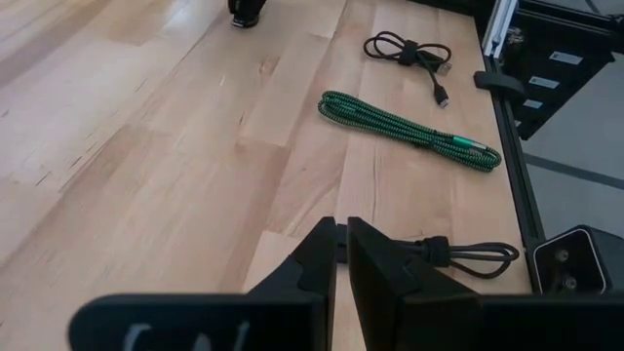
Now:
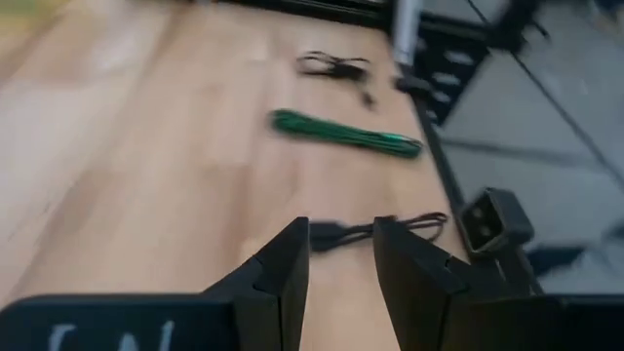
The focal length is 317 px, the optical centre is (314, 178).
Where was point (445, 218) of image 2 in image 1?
[513, 253]
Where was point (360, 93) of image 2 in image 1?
[432, 85]
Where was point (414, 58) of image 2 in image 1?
[504, 51]
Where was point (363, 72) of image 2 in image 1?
[440, 62]
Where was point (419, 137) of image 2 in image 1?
[496, 147]
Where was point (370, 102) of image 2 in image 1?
[443, 98]
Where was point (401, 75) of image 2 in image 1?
[488, 71]
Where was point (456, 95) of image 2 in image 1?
[557, 103]
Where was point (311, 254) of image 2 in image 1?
[337, 261]
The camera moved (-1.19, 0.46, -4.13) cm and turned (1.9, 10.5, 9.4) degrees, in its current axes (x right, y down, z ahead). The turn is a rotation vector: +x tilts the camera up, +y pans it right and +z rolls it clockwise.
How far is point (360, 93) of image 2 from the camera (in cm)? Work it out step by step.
Same point in image 1: (432, 85)
Lens distortion: small
With the camera's turn undone = (432, 85) rotated by (-1.9, -10.5, -9.4) degrees = (354, 88)
Parallax in x = 354 - 360 = -6 px, too small to triangulate
Depth by eye ≈ 41.9 cm
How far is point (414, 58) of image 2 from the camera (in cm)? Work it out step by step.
Same point in image 1: (504, 51)
Lens distortion: small
With the camera's turn undone = (504, 51) rotated by (-1.9, -10.5, -9.4) degrees = (411, 50)
Parallax in y = 50 - 58 = -8 px, too small to triangulate
Depth by eye ≈ 59.1 cm
